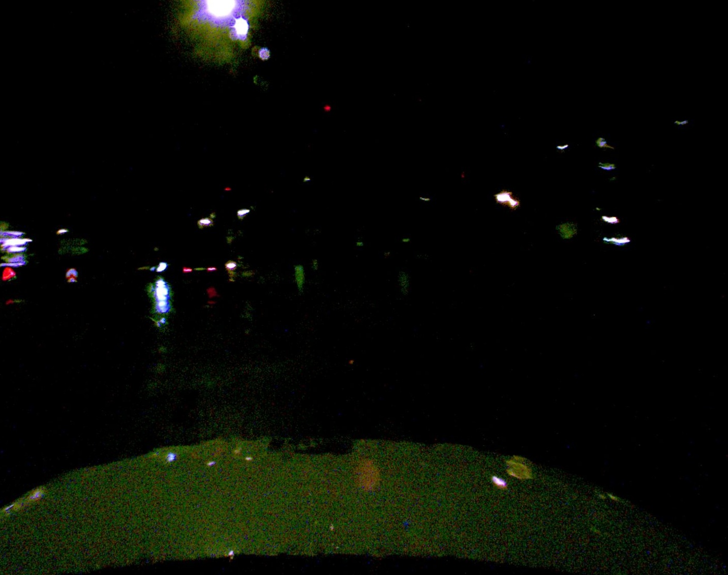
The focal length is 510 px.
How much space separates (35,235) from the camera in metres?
25.7

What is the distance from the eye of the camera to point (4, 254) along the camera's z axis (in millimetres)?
29711

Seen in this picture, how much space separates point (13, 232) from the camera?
29.9m

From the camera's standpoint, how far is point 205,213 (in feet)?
86.3

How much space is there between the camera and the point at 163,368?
677cm

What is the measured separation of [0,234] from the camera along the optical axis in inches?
1161
